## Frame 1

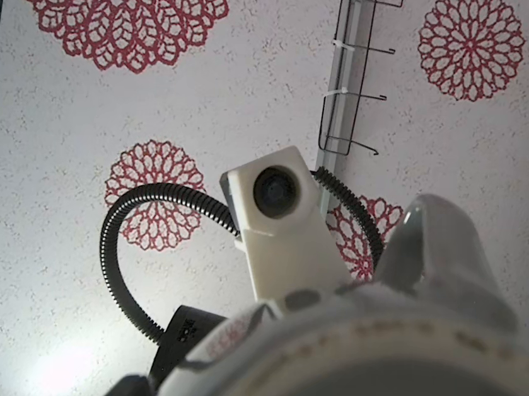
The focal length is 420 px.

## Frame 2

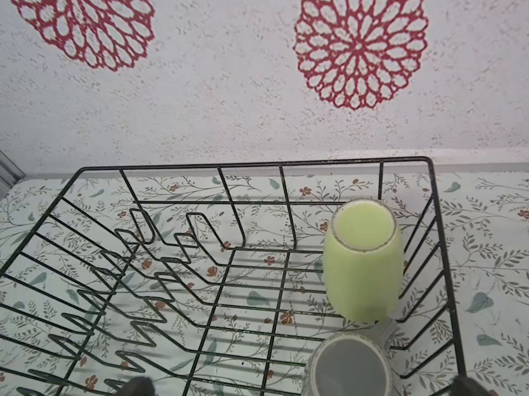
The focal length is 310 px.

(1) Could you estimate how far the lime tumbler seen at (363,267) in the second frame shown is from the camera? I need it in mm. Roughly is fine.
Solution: 248 mm.
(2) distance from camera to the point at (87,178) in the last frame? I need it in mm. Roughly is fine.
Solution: 659 mm.
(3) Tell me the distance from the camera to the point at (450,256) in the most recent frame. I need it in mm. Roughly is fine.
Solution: 350 mm.
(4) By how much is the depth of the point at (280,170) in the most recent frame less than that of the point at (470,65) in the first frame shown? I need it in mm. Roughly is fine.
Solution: 265 mm.
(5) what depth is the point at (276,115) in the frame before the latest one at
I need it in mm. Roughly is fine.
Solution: 689 mm.
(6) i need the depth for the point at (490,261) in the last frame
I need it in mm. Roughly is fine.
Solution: 332 mm.
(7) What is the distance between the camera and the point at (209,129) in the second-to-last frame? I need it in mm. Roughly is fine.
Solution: 712 mm.
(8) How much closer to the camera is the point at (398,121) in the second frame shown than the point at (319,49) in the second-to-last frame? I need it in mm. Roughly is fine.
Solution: 207 mm.
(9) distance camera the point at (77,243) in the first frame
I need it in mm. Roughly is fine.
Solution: 769 mm.
